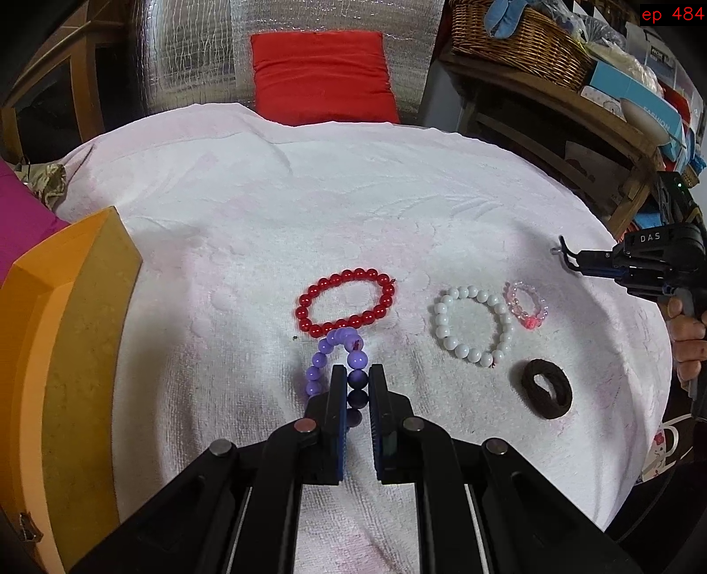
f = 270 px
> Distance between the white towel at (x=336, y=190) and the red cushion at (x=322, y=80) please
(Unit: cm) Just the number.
54.0
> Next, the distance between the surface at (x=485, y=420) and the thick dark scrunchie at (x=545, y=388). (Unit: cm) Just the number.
5.8
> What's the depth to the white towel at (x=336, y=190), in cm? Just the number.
28.1
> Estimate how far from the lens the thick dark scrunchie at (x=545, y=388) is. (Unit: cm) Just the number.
15.2
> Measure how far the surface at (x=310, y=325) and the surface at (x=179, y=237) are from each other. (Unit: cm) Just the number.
16.2
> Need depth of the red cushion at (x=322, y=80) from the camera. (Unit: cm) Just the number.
53.8
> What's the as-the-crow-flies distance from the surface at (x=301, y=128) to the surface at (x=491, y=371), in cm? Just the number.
51.7
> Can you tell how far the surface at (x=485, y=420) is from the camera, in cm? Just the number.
14.2
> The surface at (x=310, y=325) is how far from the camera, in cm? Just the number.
17.9
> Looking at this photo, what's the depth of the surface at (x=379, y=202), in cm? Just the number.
26.8
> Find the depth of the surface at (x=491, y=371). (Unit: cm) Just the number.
16.4
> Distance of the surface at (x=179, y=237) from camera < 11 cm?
No
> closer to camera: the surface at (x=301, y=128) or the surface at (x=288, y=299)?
surface at (x=288, y=299)
